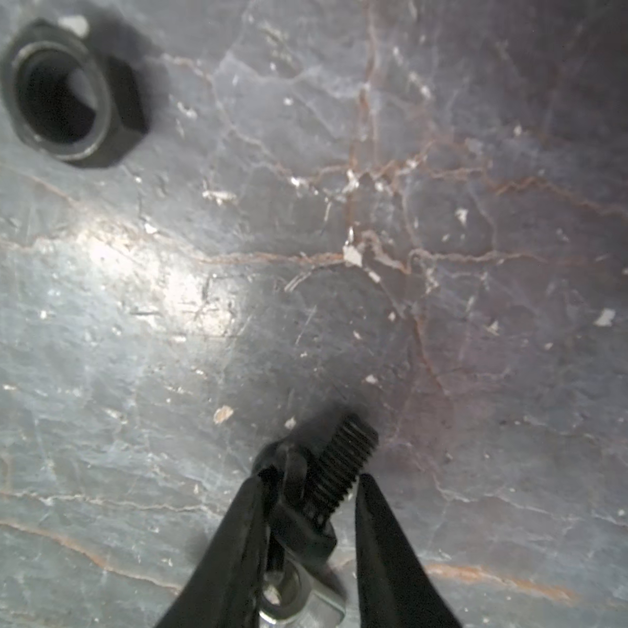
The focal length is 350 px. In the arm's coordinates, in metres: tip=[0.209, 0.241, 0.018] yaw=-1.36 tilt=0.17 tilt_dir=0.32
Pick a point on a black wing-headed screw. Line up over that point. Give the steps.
Black wing-headed screw: at (343, 462)
Spot straight below the gripper: (313, 504)
Gap right in the image: about 0.008 m
Gap up in the image: about 0.012 m
Image right, in the arm's axes = (cos(yaw), sin(yaw)) = (cos(-1.36), sin(-1.36)) = (0.209, -0.978)
Image up, in the arm's axes = (-sin(yaw), cos(yaw)) = (0.978, 0.209)
Move = gap right * image right + gap up * image up = 0.008 * (0.209, -0.978) + 0.012 * (0.978, 0.209) = (0.013, -0.005) m
Goal = tip + move = (0.209, 0.241) + (0.013, -0.005) = (0.222, 0.236) m
Length of the move = sqrt(0.013^2 + (-0.005)^2) = 0.014 m
Lined up to begin with (within 0.02 m)? 0.014 < 0.02, so yes
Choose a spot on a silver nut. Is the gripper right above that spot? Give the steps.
Silver nut: at (296, 592)
Spot straight below the gripper: (313, 504)
Gap right in the image: about -0.005 m
Gap up in the image: about -0.033 m
Image right, in the arm's axes = (cos(yaw), sin(yaw)) = (cos(-1.36), sin(-1.36)) = (0.209, -0.978)
Image up, in the arm's axes = (-sin(yaw), cos(yaw)) = (0.978, 0.209)
Move = gap right * image right + gap up * image up = -0.005 * (0.209, -0.978) + (-0.033) * (0.978, 0.209) = (-0.033, -0.002) m
Goal = tip + move = (0.209, 0.241) + (-0.033, -0.002) = (0.176, 0.239) m
Length of the move = sqrt((-0.033)^2 + (-0.002)^2) = 0.033 m
Lined up (within 0.02 m)? 0.033 >= 0.02, so no
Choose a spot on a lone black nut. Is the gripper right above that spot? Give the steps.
Lone black nut: at (70, 93)
Spot straight below the gripper: (313, 504)
Gap right in the image: about -0.050 m
Gap up in the image: about 0.093 m
Image right, in the arm's axes = (cos(yaw), sin(yaw)) = (cos(-1.36), sin(-1.36)) = (0.209, -0.978)
Image up, in the arm's axes = (-sin(yaw), cos(yaw)) = (0.978, 0.209)
Move = gap right * image right + gap up * image up = -0.050 * (0.209, -0.978) + 0.093 * (0.978, 0.209) = (0.081, 0.068) m
Goal = tip + move = (0.209, 0.241) + (0.081, 0.068) = (0.290, 0.309) m
Length of the move = sqrt(0.081^2 + 0.068^2) = 0.106 m
Lined up (within 0.02 m)? 0.106 >= 0.02, so no
